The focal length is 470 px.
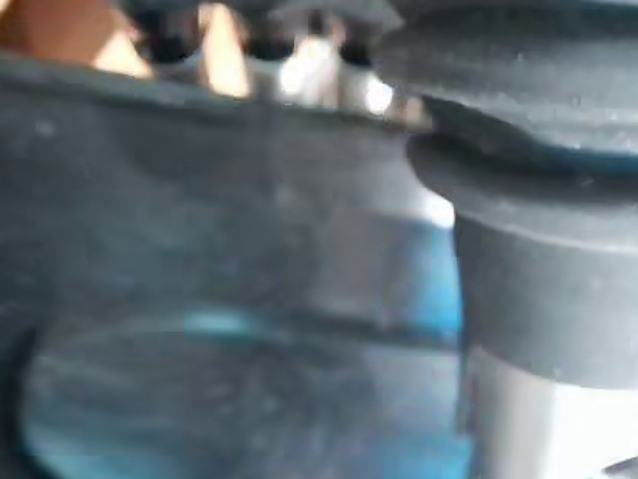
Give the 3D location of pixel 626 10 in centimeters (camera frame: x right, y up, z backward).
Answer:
(3.5, 2.6, -5.5)

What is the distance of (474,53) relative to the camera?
6.2 cm

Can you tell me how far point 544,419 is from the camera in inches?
3.45

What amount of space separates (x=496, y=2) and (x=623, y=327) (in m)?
0.052

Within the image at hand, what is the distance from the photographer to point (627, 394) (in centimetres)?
8.2

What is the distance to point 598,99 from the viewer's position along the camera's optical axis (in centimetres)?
5.7

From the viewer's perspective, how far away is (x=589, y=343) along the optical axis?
0.077 meters

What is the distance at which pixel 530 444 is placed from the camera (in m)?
0.091

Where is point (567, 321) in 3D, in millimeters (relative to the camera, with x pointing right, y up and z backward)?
(39, -13, -76)

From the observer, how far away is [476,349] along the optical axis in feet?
0.317

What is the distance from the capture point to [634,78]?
5.5cm

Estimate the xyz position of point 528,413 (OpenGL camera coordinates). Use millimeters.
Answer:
(39, -32, -89)

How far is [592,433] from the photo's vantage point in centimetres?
8.7
